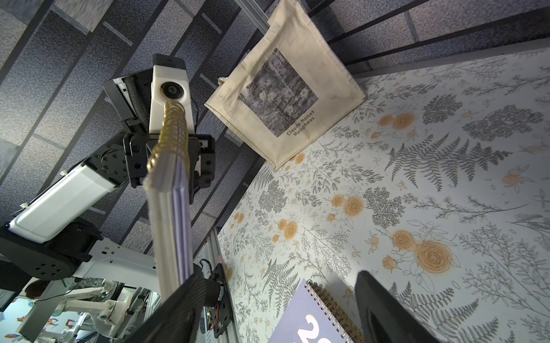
camera depth of the floral table covering - 31.6 centimeters.
side offset the floral table covering - 21.7 centimeters to the right.
